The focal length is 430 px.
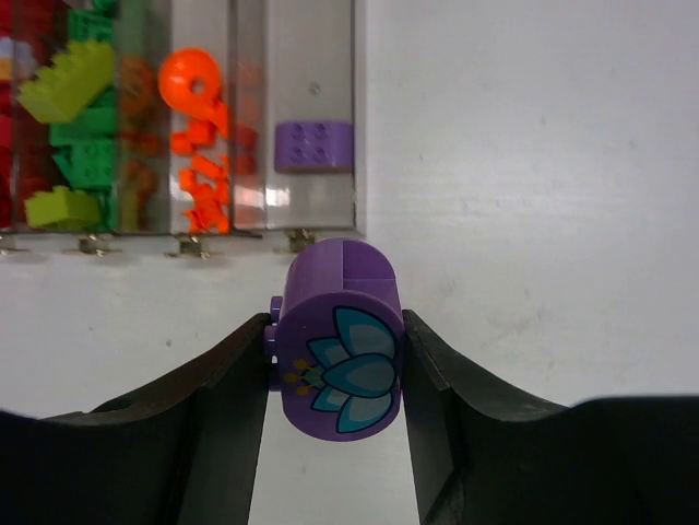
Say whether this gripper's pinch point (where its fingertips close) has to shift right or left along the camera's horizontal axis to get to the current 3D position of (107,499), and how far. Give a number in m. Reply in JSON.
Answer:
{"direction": "left", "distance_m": 0.025}

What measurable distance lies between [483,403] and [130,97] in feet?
1.01

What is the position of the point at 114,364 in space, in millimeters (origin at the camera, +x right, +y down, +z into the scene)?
(-191, 80, 344)

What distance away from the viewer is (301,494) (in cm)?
32.3

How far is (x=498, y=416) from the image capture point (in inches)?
2.34

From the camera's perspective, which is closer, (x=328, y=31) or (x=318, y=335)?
(x=318, y=335)

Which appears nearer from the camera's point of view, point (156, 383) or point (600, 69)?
point (156, 383)

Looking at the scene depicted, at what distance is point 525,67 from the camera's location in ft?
0.97

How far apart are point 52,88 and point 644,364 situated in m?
0.42

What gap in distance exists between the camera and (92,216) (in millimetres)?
304

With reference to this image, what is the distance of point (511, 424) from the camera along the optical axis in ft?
0.15

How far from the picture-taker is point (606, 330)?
29.1 cm

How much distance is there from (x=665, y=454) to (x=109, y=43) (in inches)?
15.11

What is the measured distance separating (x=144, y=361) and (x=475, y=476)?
337 millimetres

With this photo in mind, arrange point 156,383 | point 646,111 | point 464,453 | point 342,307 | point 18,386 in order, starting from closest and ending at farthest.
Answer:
point 464,453, point 156,383, point 342,307, point 646,111, point 18,386

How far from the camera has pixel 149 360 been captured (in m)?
0.34

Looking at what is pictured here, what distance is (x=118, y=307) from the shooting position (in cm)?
34.3

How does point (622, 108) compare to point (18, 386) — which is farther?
point (18, 386)

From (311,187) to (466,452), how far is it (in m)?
0.27

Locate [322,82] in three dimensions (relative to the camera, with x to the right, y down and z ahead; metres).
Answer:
(-0.021, -0.135, 0.317)

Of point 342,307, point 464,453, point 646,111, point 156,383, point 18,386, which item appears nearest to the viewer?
point 464,453

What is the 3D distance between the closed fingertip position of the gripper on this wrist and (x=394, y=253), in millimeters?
169

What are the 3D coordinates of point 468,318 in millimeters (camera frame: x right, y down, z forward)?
(82, 37, 304)

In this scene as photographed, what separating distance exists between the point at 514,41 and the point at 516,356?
8.63 inches

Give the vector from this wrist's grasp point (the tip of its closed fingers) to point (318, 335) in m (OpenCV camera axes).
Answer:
(-0.004, 0.000, -0.028)

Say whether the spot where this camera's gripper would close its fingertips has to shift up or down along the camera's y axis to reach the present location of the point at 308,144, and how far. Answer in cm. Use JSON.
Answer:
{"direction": "up", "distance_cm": 10.2}

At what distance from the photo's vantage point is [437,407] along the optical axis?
0.266 feet
